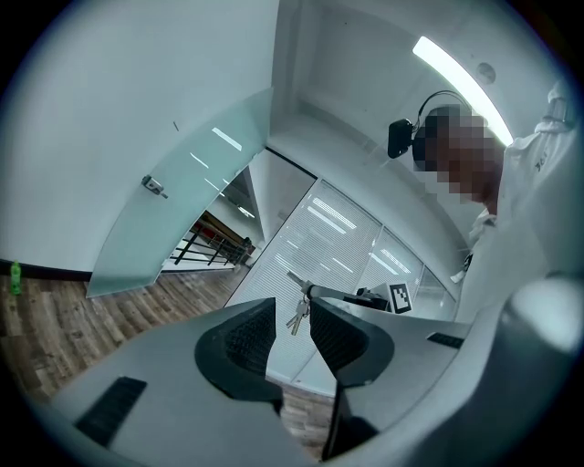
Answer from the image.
The front-to-back separation from pixel (350, 270) back to pixel (245, 219) is 3.51 metres.
Measured point to point, pixel (239, 223) and pixel (350, 270) are 4.43 metres apart.
Along the camera's viewing axis, pixel (271, 143) is 1.69 metres out.
The distance from the camera to pixel (396, 262) is 1.66 metres.
In this image, the depth of pixel (218, 265) is roughly 3.78 metres.
Between pixel (389, 244) and pixel (239, 223), the more distant from the lens is pixel (239, 223).
Measured in 3D, the distance from pixel (396, 262) to pixel (245, 219) is 4.76 metres.
